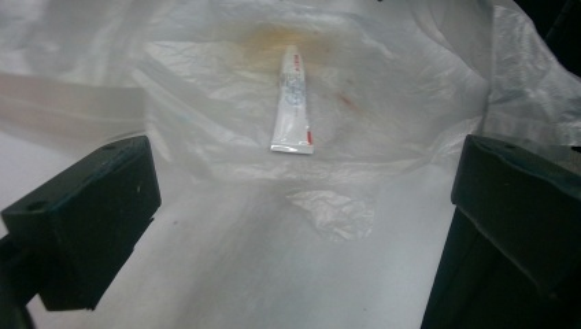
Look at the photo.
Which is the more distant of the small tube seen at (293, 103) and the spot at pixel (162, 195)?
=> The small tube seen at (293, 103) lies farther out.
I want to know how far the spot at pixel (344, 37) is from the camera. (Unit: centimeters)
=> It's 35.7 cm away.
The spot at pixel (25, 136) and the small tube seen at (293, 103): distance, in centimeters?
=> Roughly 21.4 cm in a straight line.
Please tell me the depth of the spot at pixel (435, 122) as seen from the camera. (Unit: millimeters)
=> The depth is 280 mm.
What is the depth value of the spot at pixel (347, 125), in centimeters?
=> Roughly 26.7 cm.
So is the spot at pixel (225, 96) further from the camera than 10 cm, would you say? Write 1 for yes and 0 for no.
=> 1
